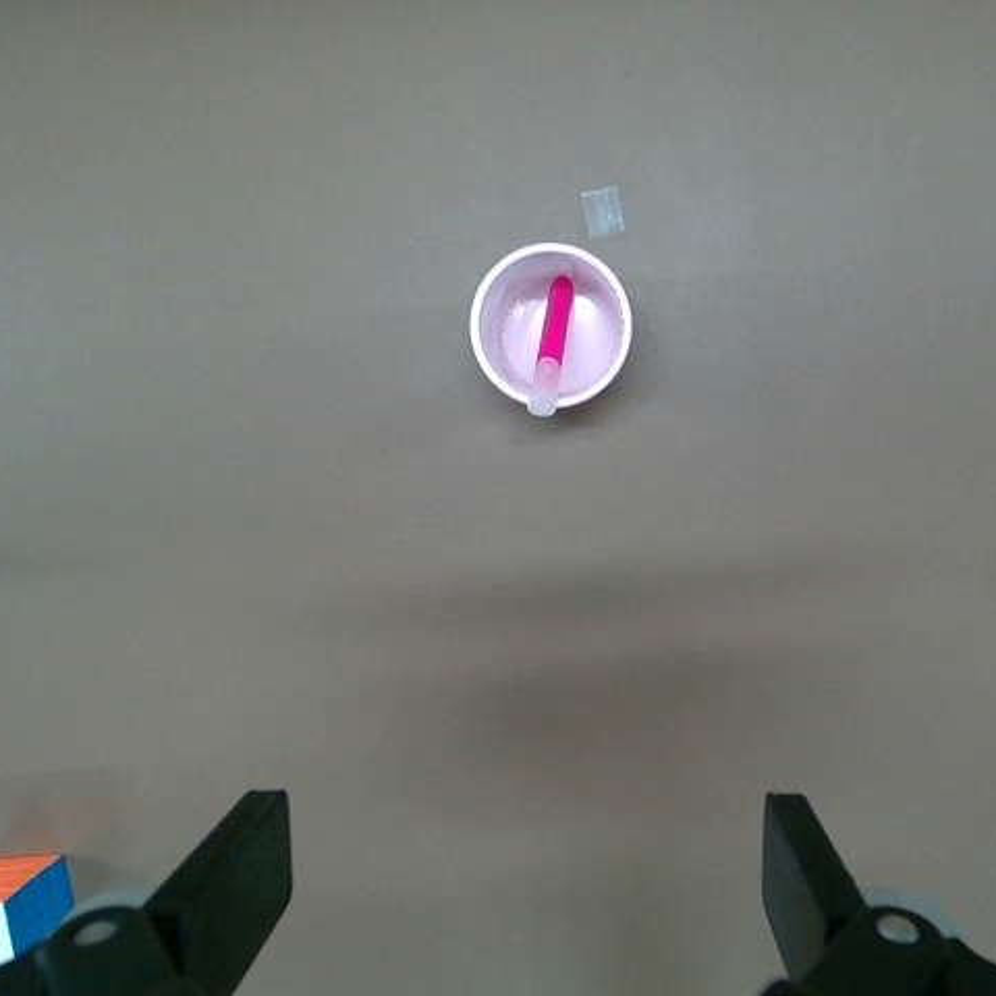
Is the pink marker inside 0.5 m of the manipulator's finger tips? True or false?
True

